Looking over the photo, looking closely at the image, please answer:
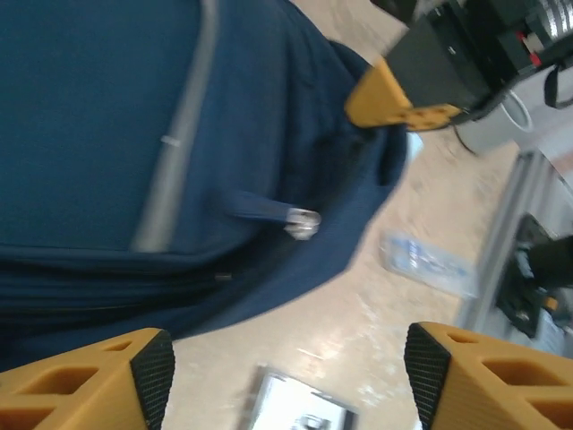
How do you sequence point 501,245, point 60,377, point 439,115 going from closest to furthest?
point 60,377 < point 439,115 < point 501,245

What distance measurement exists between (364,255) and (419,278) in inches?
2.80

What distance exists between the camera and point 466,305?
0.396 metres

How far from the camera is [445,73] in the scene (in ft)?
0.659

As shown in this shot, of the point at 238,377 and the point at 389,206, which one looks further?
the point at 389,206

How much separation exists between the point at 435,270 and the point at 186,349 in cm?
27.2

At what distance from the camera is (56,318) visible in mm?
158

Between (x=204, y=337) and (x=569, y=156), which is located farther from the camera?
(x=569, y=156)

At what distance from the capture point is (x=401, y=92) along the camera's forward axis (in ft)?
0.668

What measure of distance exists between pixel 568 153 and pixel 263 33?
0.684 m

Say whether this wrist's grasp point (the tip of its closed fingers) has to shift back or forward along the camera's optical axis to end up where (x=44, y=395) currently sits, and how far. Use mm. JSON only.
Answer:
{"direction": "back", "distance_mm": 33}

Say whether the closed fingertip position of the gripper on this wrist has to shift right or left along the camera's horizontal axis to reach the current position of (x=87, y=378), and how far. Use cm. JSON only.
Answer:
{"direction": "left", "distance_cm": 4.0}

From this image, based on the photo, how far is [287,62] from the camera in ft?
0.807

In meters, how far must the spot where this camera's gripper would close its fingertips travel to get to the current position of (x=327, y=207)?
0.095

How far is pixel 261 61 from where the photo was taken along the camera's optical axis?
0.234m

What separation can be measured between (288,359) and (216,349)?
0.059 m

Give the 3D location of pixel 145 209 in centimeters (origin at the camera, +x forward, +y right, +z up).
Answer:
(17.6, -6.9, 0.2)

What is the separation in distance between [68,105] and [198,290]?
11.5 centimetres

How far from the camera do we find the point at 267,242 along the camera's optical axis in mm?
171

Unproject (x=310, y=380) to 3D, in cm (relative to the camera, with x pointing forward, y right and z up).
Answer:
(27.2, 2.1, -13.1)

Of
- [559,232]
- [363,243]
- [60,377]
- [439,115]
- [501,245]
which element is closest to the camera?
[60,377]

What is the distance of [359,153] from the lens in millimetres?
207

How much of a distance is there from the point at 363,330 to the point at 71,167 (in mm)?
261

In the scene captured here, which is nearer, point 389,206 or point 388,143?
point 388,143

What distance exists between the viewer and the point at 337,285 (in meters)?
0.318

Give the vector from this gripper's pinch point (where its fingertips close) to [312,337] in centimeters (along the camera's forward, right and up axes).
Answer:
(19.2, 2.3, -6.8)

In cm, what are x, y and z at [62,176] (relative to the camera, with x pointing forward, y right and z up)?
(16.4, -10.5, 1.7)
